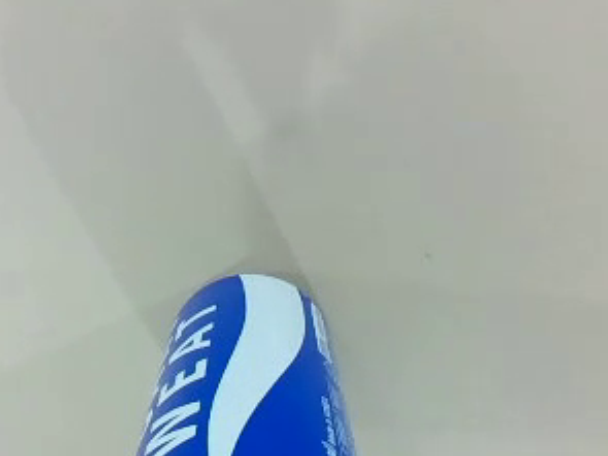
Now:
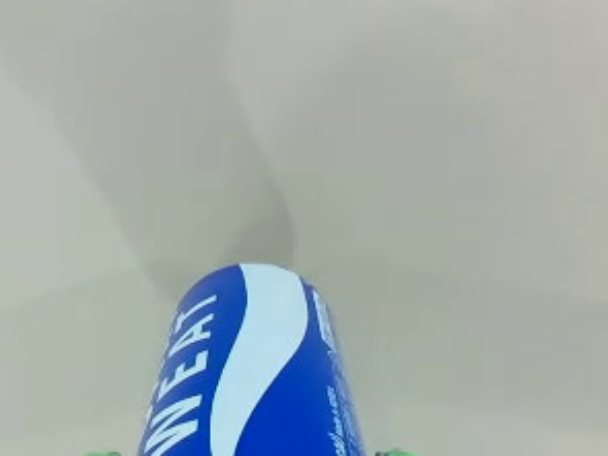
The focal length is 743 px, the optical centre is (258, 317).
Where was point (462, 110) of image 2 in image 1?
[422, 56]
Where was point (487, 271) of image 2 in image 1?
[480, 238]
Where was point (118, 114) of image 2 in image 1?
[41, 111]
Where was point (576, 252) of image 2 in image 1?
[584, 206]
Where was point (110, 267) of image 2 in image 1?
[57, 275]
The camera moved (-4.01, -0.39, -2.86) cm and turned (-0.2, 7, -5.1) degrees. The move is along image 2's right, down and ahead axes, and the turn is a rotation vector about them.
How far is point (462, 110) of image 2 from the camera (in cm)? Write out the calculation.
Match in image 1: (422, 56)
Lens distortion: too large to triangulate
Depth by eye ≈ 24.2 cm
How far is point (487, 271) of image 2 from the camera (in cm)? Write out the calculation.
Match in image 1: (480, 238)
Lens distortion: too large to triangulate
Depth by eye ≈ 26.6 cm
